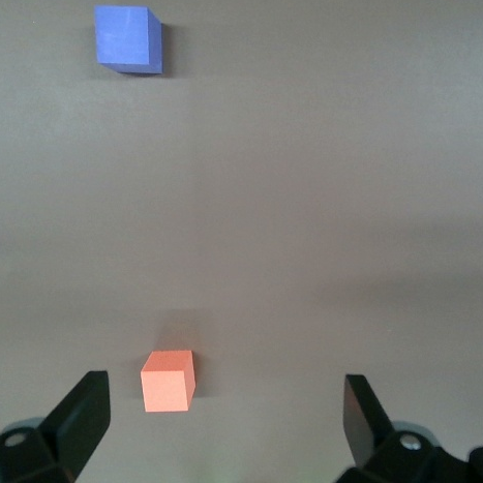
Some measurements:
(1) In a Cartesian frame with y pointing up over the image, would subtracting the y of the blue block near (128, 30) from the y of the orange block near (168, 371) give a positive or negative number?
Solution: negative
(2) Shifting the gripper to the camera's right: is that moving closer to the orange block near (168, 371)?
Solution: no
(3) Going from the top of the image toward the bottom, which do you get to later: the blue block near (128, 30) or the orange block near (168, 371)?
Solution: the orange block
